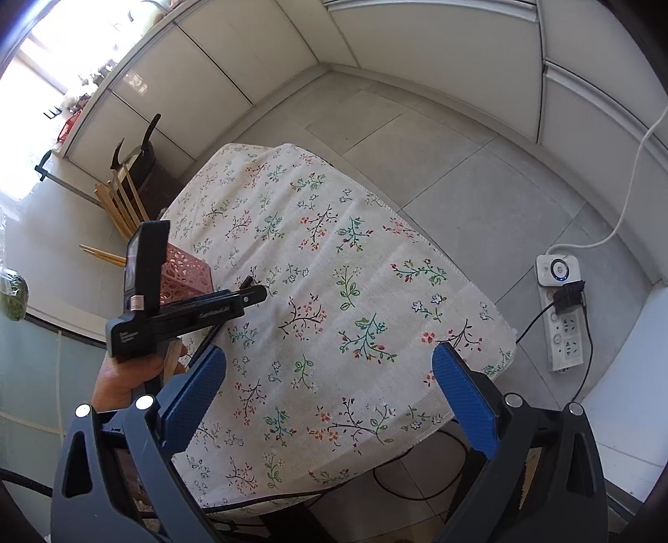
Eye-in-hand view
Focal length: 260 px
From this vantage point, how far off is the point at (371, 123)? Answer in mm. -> 722 millimetres.
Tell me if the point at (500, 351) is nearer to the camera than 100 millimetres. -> Nope.
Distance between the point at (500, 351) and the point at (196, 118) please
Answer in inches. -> 53.0 inches.
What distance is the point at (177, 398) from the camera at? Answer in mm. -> 70 millimetres.
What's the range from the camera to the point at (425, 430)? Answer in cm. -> 17.7 centimetres.
